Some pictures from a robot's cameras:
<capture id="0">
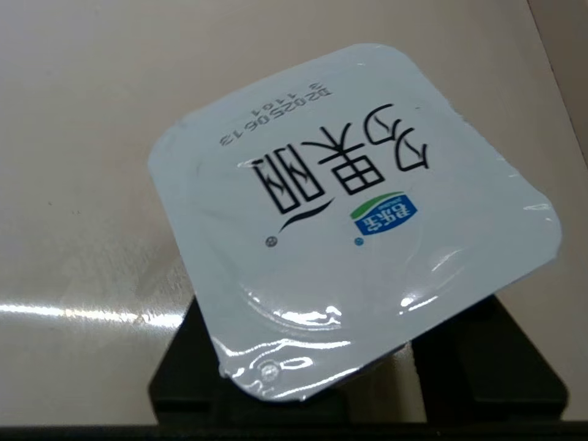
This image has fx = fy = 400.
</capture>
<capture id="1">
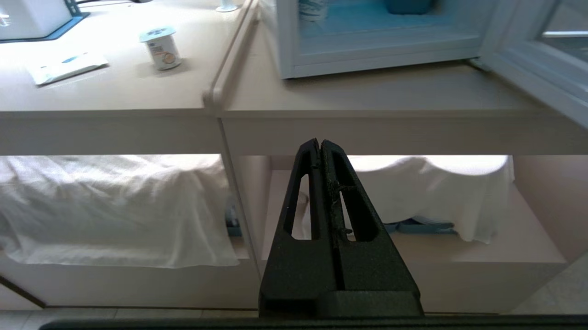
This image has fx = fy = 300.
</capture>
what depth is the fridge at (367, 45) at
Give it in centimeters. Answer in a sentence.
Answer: In camera coordinates, the fridge at (367, 45) has a depth of 49.1 cm.
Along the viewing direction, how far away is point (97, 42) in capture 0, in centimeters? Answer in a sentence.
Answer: The camera depth at point (97, 42) in capture 0 is 16.6 cm.
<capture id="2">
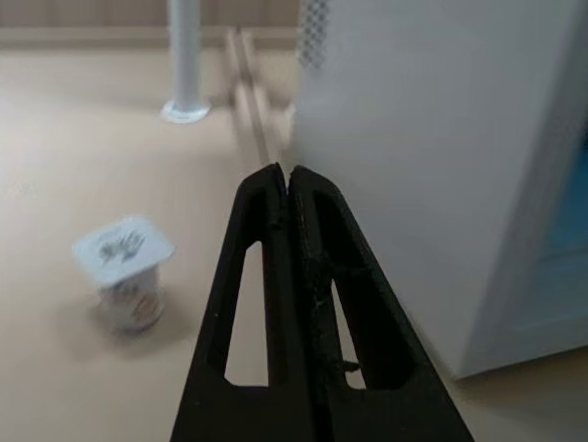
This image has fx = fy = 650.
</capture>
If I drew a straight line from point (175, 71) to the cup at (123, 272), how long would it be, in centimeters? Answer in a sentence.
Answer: The direct distance between point (175, 71) and the cup at (123, 272) works out to 36.5 cm.
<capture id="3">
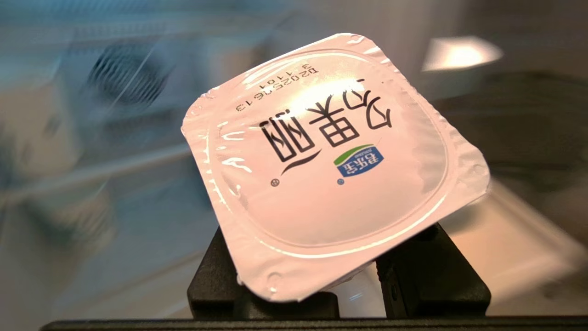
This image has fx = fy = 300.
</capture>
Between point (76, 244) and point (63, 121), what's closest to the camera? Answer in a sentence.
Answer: Between point (76, 244) and point (63, 121), the lens is nearest to point (63, 121).
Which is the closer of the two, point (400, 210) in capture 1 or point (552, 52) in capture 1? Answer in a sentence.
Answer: In the comparison between point (400, 210) in capture 1 and point (552, 52) in capture 1, the closer to the camera is point (552, 52) in capture 1.
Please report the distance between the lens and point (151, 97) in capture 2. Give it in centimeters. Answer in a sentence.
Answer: Point (151, 97) in capture 2 has a depth from the camera of 80.9 cm.
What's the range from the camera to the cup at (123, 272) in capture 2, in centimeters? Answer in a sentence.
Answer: The camera sees the cup at (123, 272) in capture 2 at a depth of 45.3 cm.
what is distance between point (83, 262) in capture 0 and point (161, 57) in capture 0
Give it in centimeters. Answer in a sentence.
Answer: The vector from point (83, 262) in capture 0 to point (161, 57) in capture 0 has a length of 9.1 cm.
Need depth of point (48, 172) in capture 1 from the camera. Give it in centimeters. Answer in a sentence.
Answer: In camera coordinates, point (48, 172) in capture 1 has a depth of 83.2 cm.
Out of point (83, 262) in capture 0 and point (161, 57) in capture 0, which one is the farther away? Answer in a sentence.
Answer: Comparing point (83, 262) in capture 0 with point (161, 57) in capture 0, the object at greater depth is point (161, 57) in capture 0.
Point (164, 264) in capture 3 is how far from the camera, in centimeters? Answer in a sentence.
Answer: The camera depth at point (164, 264) in capture 3 is 37.0 cm.
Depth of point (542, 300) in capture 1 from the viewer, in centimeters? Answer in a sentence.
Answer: The camera depth at point (542, 300) in capture 1 is 110.1 cm.
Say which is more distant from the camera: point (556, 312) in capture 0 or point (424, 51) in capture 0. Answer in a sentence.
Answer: Between point (556, 312) in capture 0 and point (424, 51) in capture 0, the object deeper in the scene is point (424, 51) in capture 0.
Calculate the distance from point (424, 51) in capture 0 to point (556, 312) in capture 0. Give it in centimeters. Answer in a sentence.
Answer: The 3D distance between point (424, 51) in capture 0 and point (556, 312) in capture 0 comes to 12.2 cm.
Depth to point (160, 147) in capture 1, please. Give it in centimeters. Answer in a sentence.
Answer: The distance between the lens and point (160, 147) in capture 1 is 52.6 cm.
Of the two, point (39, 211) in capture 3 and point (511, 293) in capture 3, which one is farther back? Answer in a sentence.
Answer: Looking at point (39, 211) in capture 3 and point (511, 293) in capture 3, the one further back is point (511, 293) in capture 3.
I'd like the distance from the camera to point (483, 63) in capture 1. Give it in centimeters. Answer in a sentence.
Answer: The range from the camera to point (483, 63) in capture 1 is 51.5 cm.
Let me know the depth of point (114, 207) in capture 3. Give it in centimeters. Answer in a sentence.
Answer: Along the camera's viewing axis, point (114, 207) in capture 3 is 41.1 cm out.
